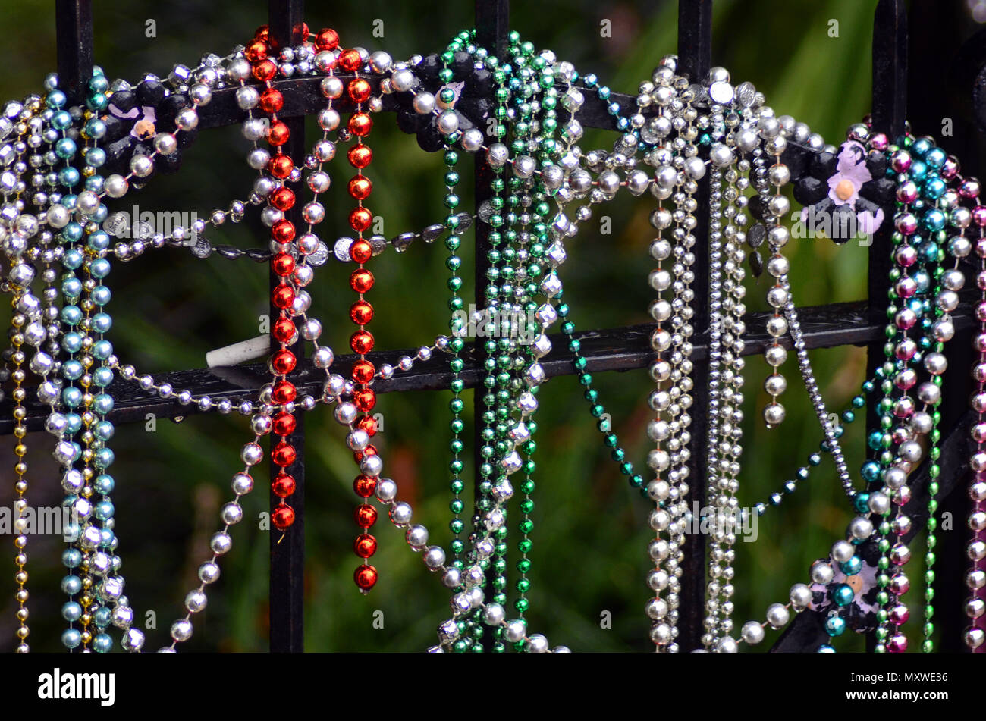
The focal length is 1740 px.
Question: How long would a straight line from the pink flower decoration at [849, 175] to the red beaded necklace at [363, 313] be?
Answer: The 3D distance between the pink flower decoration at [849, 175] and the red beaded necklace at [363, 313] comes to 0.226 m.

